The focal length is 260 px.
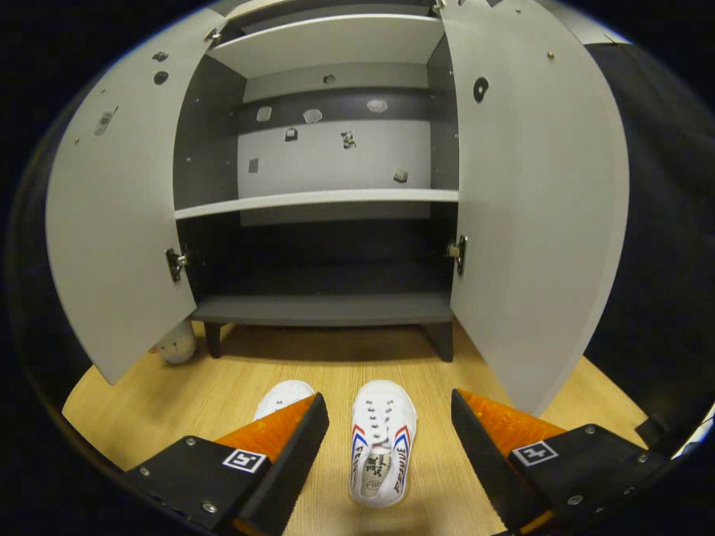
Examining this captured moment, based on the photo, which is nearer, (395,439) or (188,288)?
(395,439)

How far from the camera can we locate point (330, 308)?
0.461 meters

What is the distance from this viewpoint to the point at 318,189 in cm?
60.5

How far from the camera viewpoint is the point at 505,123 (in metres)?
0.199

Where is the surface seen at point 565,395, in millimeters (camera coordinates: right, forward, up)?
(377, 300, -269)

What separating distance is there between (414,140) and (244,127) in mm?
446

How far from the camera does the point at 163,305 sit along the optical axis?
333 millimetres

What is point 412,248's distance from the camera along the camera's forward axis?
0.681 m

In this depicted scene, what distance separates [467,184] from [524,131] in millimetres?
157

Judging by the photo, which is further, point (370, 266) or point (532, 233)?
point (370, 266)

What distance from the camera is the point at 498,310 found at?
26.4 centimetres

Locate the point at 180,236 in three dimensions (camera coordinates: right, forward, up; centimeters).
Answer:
(-32.6, 38.6, 6.7)

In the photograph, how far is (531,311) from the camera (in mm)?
198

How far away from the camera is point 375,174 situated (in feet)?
1.941

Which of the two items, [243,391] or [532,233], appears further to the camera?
[243,391]

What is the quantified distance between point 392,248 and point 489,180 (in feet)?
1.405

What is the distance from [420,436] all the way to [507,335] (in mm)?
227

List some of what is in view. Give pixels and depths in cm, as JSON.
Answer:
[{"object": "small round pot", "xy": [177, 345], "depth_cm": 42.4}, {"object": "bottom board", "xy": [324, 307], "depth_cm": 46.5}, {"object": "shoe cabinet", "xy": [321, 222], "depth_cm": 64.9}, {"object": "floor", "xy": [189, 398], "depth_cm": 34.4}]
